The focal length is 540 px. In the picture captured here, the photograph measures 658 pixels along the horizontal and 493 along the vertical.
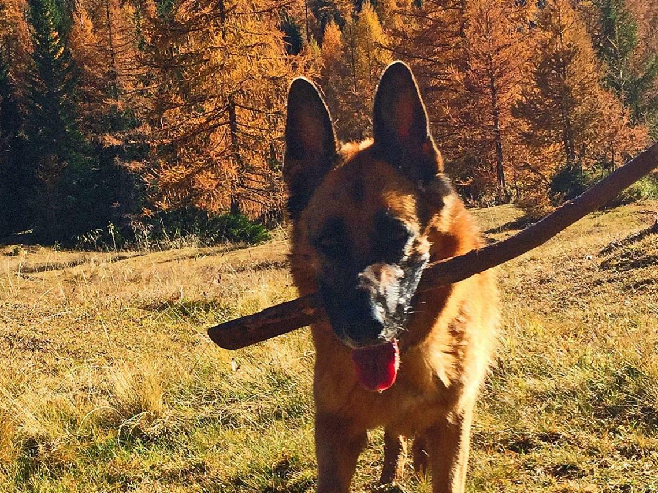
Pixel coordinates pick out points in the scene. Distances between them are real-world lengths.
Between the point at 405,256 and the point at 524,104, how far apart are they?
2208 cm

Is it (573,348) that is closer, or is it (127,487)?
(127,487)

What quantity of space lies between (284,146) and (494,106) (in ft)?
72.9

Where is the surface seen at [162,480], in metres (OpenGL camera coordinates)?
(-0.92, -1.29, -2.99)

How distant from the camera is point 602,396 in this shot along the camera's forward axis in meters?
3.03

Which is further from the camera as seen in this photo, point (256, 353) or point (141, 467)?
point (256, 353)

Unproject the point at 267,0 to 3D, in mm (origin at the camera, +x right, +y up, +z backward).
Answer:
(-2143, 8535, -18752)

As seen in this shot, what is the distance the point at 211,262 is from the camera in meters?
13.2

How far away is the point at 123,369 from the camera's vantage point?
4.26 m

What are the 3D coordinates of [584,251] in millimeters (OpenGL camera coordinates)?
(4064, -78, -8520)

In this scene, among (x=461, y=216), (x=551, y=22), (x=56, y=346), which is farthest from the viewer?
(x=551, y=22)

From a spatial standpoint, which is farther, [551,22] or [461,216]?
[551,22]

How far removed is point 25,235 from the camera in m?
34.5

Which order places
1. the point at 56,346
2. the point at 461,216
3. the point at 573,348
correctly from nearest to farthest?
the point at 461,216, the point at 573,348, the point at 56,346

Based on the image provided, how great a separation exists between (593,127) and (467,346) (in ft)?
72.4

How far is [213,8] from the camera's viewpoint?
18.2 meters

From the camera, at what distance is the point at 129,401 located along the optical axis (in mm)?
3704

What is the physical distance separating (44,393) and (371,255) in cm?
306

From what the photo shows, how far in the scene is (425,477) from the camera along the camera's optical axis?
2733 millimetres

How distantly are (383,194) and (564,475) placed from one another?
60.5 inches

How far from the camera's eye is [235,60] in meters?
18.0

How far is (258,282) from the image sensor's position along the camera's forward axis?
26.6 feet

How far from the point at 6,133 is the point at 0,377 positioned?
131ft
